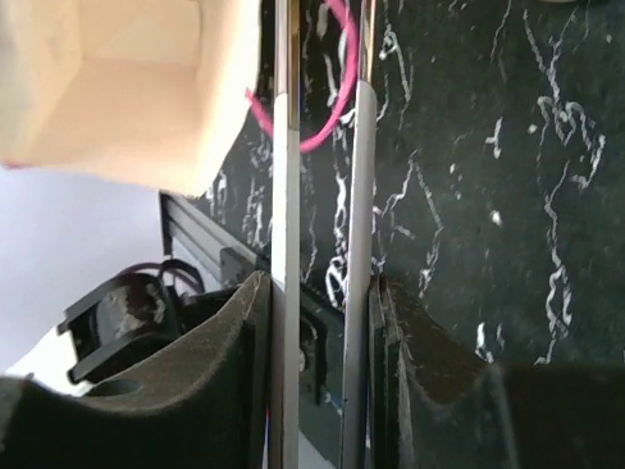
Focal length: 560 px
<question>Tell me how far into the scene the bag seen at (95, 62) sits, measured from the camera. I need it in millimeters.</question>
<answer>Approximately 416 millimeters.</answer>
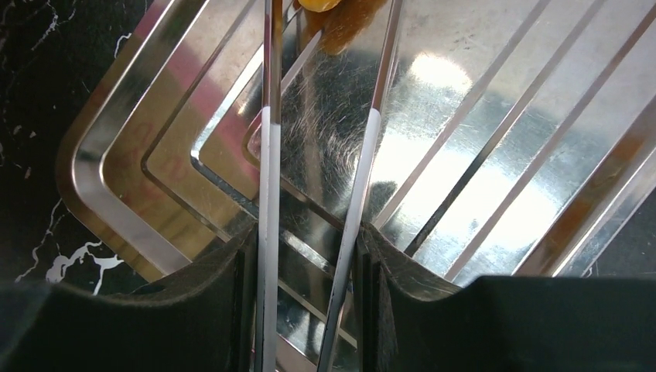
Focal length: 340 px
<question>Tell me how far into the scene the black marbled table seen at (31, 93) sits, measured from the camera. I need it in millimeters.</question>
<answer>Approximately 206 millimeters.</answer>
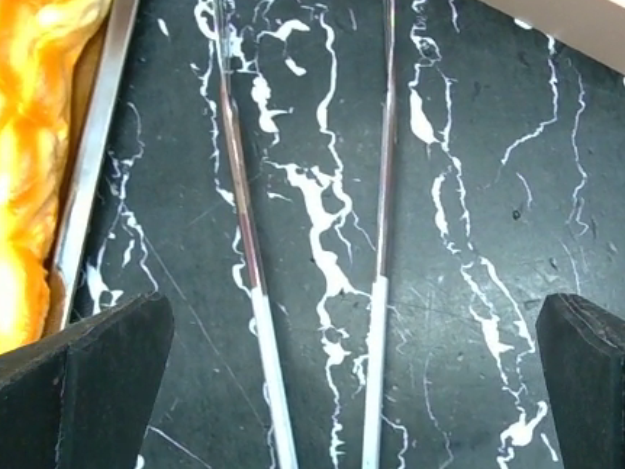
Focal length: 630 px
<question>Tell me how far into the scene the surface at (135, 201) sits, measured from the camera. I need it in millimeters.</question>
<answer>Approximately 291 millimeters.</answer>
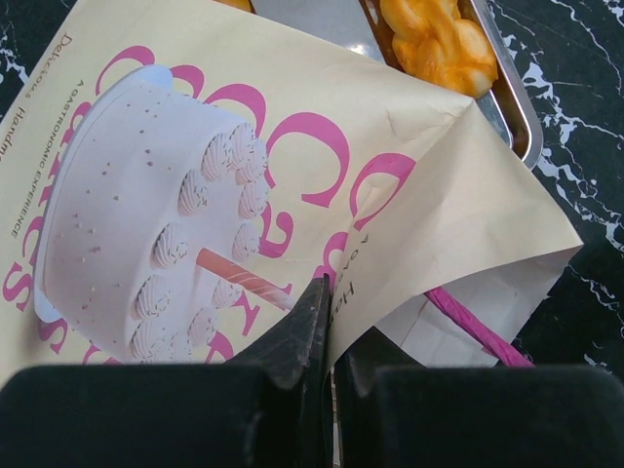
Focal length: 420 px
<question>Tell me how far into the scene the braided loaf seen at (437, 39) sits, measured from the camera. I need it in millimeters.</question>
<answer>Approximately 303 millimeters.</answer>
